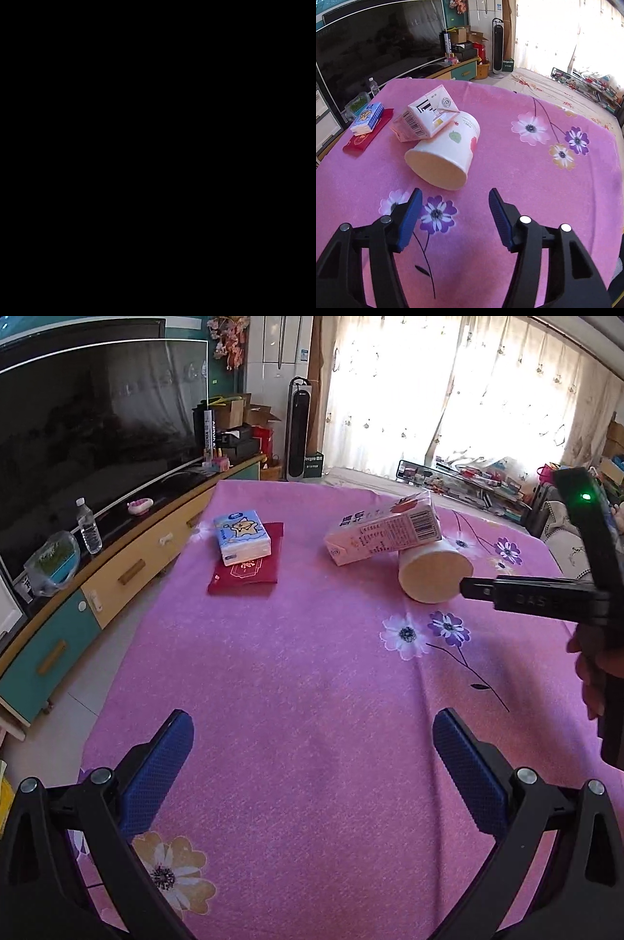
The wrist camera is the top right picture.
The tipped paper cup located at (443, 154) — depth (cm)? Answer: The tipped paper cup located at (443, 154) is at a depth of 13 cm.
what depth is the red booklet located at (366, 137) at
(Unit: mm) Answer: From the lens, the red booklet located at (366, 137) is about 231 mm away.
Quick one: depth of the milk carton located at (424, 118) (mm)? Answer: Looking through the camera, the milk carton located at (424, 118) is about 130 mm away.
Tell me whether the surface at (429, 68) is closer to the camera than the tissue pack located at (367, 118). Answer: No.
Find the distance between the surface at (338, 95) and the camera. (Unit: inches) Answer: From the viewpoint of this photo, the surface at (338, 95) is 30 in away.
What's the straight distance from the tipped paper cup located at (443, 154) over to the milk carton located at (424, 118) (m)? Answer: The segment joining the tipped paper cup located at (443, 154) and the milk carton located at (424, 118) has a length of 0.04 m.
